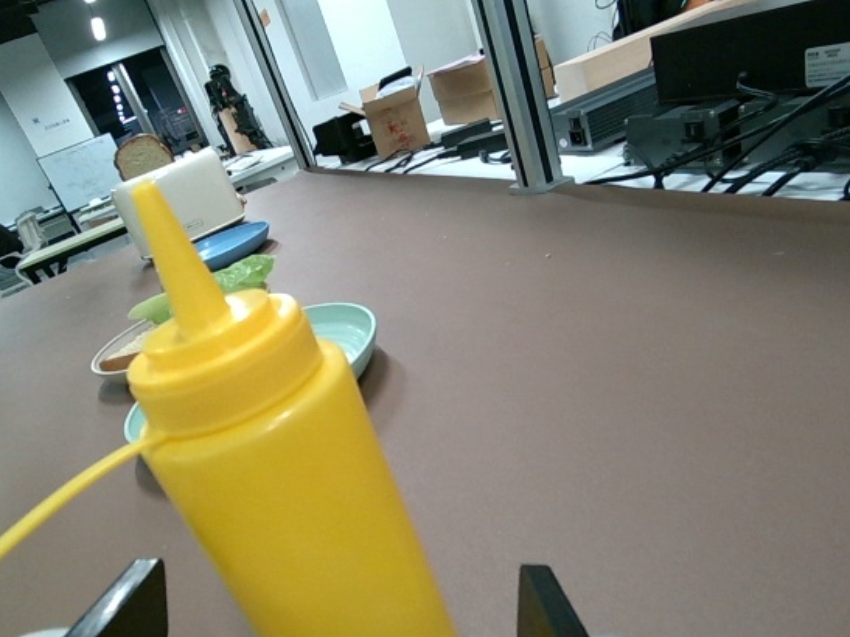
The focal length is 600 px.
How big is the sideways gap from the hand to the yellow bottle at (268, 460), and which way? Answer in a sentence.
The arm's lateral step to align the jaws with the yellow bottle at (268, 460) is 0.011 meters left.
What distance separates the yellow bottle at (268, 460) from the camera? Answer in a sentence.
The camera is separated from the yellow bottle at (268, 460) by 0.110 meters.
The yellow bottle at (268, 460) - up or down from the gripper's centerline in the wrist image? Answer in a sentence.
Aiming the end effector at the yellow bottle at (268, 460) requires, in the camera image, a move up.
